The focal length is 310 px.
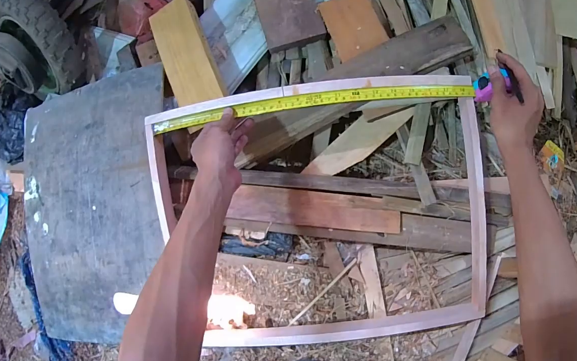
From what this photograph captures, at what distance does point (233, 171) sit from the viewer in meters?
0.38

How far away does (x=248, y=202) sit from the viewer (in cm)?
51.1

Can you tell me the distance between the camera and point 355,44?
0.47 meters

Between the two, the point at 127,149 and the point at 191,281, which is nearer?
the point at 191,281

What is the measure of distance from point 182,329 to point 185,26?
0.47 metres

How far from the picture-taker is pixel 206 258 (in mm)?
295

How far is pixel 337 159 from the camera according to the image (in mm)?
514

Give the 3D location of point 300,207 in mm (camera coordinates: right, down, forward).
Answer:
(19, 43, 502)

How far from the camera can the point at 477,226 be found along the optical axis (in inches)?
15.71

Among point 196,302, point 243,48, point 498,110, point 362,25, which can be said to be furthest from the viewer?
point 243,48

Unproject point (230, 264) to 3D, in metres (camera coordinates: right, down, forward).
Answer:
(-0.100, 0.137, 0.505)

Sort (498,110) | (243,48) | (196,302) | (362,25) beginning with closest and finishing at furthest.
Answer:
(196,302), (498,110), (362,25), (243,48)

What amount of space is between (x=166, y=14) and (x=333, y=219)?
0.47 m

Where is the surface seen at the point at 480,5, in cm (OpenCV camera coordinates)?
(34.3, -35.3, 44.5)

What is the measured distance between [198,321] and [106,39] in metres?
0.63

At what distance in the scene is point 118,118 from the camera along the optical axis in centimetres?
49.9

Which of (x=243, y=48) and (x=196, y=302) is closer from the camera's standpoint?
(x=196, y=302)

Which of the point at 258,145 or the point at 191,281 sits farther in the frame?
the point at 258,145

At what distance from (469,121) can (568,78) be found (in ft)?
1.62

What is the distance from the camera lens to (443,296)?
47.8 cm

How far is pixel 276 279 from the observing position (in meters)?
0.50

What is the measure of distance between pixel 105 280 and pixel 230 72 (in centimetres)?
43.8

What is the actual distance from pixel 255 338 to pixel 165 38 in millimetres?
529
